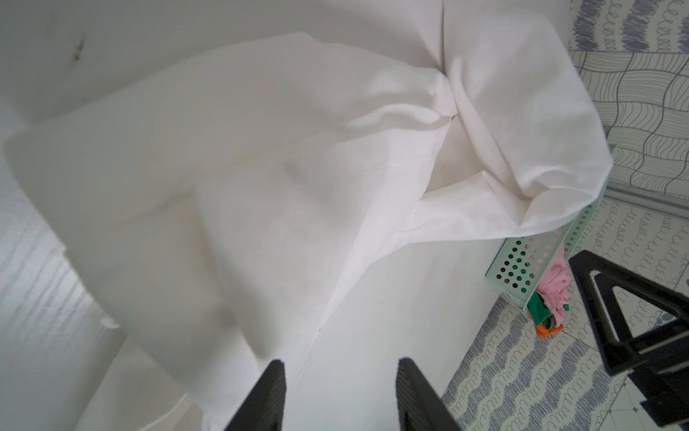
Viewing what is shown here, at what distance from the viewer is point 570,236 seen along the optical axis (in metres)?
0.69

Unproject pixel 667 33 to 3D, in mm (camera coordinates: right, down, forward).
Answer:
(412, -217, 358)

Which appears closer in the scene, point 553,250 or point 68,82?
point 68,82

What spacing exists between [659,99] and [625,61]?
86 millimetres

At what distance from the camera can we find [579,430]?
0.57m

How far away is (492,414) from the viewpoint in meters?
0.65

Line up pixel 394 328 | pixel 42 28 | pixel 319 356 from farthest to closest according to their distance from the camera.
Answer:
1. pixel 394 328
2. pixel 319 356
3. pixel 42 28

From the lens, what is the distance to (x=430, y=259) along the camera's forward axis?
0.35 m

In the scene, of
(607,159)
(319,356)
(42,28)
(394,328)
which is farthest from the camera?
(394,328)

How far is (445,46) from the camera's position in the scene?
0.22 metres

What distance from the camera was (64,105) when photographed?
10.2 centimetres

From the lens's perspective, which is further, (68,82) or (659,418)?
(659,418)

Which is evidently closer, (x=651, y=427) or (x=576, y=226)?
(x=651, y=427)

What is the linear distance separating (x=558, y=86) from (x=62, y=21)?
244mm

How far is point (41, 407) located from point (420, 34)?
30.5 cm

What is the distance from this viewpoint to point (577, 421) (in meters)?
0.57

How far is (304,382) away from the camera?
0.887ft

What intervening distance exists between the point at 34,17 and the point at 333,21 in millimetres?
124

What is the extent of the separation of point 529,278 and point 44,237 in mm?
614

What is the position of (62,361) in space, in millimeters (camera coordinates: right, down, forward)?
(-137, 66, 132)

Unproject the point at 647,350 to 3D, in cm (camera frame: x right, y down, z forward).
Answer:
(18.3, 7.6, 16.8)

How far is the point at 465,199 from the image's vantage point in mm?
226

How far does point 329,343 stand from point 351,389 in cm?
10.9
